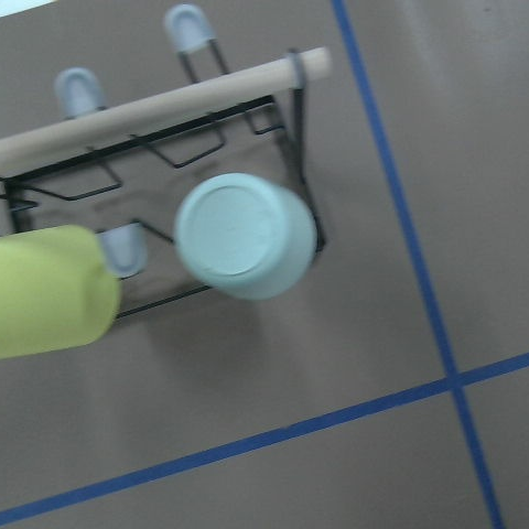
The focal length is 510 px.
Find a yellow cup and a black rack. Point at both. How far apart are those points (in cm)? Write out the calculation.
Yellow cup: pixel (25, 293), depth ≈ 25.9 cm
Black rack: pixel (300, 144), depth ≈ 32.8 cm
Difference in the image plane ≈ 16.8 cm
Depth difference = 32.8 − 25.9 = 6.9 cm
Total distance = √(difference in the image plane² + depth difference²) = √(16.8² + 6.9²) = 18.2 cm
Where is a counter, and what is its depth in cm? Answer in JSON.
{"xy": [509, 165], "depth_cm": 41.6}
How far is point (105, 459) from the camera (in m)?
0.39
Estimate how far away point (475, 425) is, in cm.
39.3
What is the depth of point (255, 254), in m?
0.26
